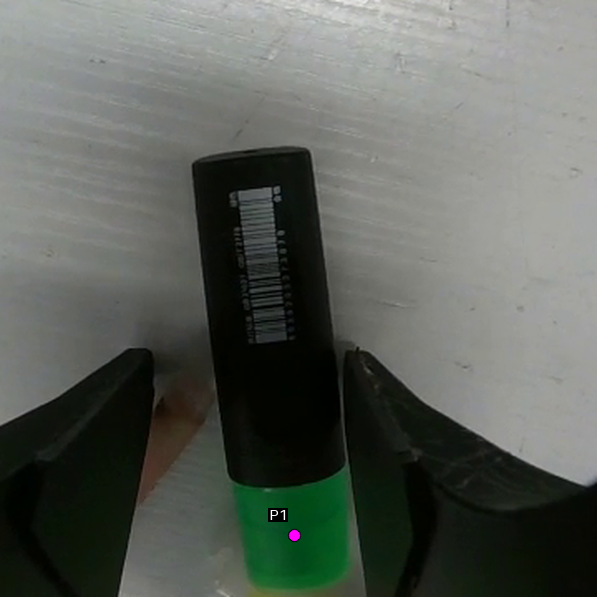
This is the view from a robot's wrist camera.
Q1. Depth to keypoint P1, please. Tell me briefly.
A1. Approximately 13.5cm.

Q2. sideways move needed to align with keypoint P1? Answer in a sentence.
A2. That's 1.1cm to the right.

